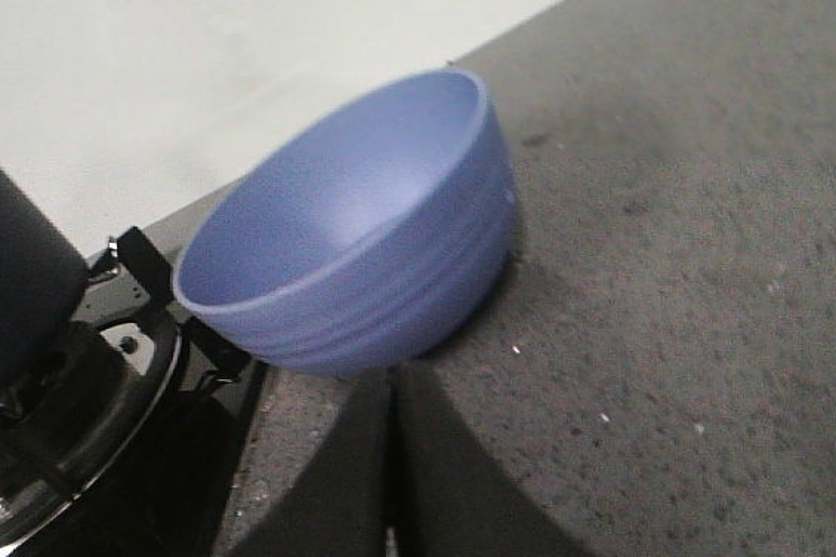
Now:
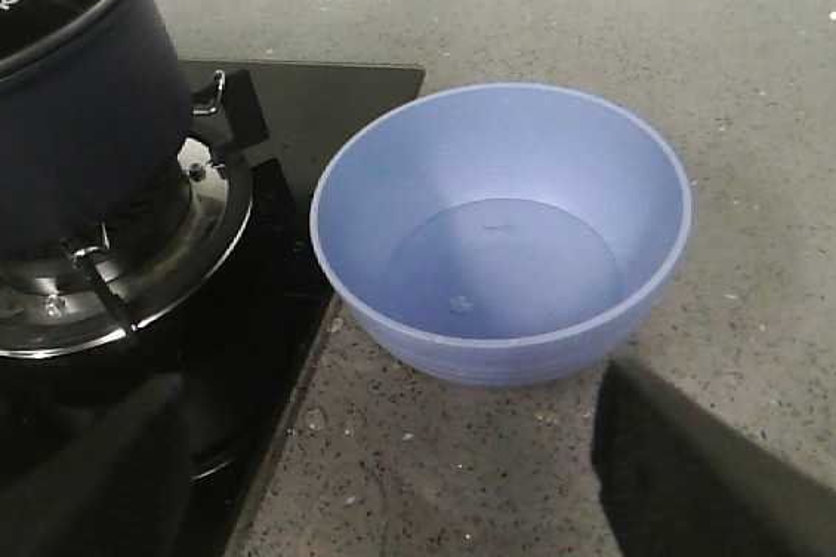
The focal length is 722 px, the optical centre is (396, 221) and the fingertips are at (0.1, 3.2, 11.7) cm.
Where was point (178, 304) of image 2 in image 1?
[119, 454]
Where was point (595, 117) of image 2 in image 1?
[410, 93]
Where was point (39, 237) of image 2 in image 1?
out of view
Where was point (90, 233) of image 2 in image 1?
out of view
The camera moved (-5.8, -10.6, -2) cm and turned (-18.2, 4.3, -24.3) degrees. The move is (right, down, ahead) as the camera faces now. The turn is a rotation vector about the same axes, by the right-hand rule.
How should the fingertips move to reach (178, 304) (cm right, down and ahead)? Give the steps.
Match in image 1: (119, 454)
Lens distortion: small
Without the rotation = (119, 454) rotated by (18.2, -4.3, 24.3) degrees = (39, 82)
Disparity in y = 82 − 304 = -222 px
Pixels from centre = 82 − 221 = -139 px
Depth = (focal length × move down − pixels from centre × move ahead) ÷ disparity = (722 × (-10.6) − (-139) × (-2)) ÷ (-222) = (-7653.2 − 278) ÷ (-222) = -7931.2 ÷ (-222) = 35.7 cm
Right of the camera = (x − centre x) × depth ÷ focal length = (178 − 396) × 35.7 ÷ 722 = -10.8 cm
Down from the camera = (y − centre y) × depth ÷ focal length = (304 − 221) × 35.7 ÷ 722 = 4.1 cm
From the fingertips = (right, down, depth) − fingertips = (-10.8, 4.1, 35.7) − (0.1, 3.2, 11.7) = (-10.9, 0.9, 24.0) cm
If I closed now, would that point be between the fingertips? no
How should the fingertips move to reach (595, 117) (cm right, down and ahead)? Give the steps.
Match in image 1: (410, 93)
Lens distortion: small
Without the rotation = (410, 93) rotated by (18.2, -4.3, 24.3) degrees = (465, -151)
Disparity in y = -151 − 117 = -268 px
Pixels from centre = -151 − 221 = -372 px
Depth = (focal length × move down − pixels from centre × move ahead) ÷ disparity = (722 × (-10.6) − (-372) × (-2)) ÷ (-268) = (-7653.2 − 744) ÷ (-268) = -8397.2 ÷ (-268) = 31.3 cm
Right of the camera = (x − centre x) × depth ÷ focal length = (595 − 396) × 31.3 ÷ 722 = 8.6 cm
Down from the camera = (y − centre y) × depth ÷ focal length = (117 − 221) × 31.3 ÷ 722 = -4.5 cm
From the fingertips = (right, down, depth) − fingertips = (8.6, -4.5, 31.3) − (0.1, 3.2, 11.7) = (8.5, -7.7, 19.6) cm
If I closed now, would that point be between the fingertips? no
